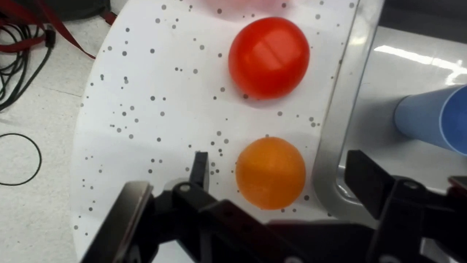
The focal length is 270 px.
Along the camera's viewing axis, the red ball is six inches out.
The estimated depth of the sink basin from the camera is nine inches.
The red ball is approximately two inches in width.
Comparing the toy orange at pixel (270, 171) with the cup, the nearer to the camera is the toy orange.
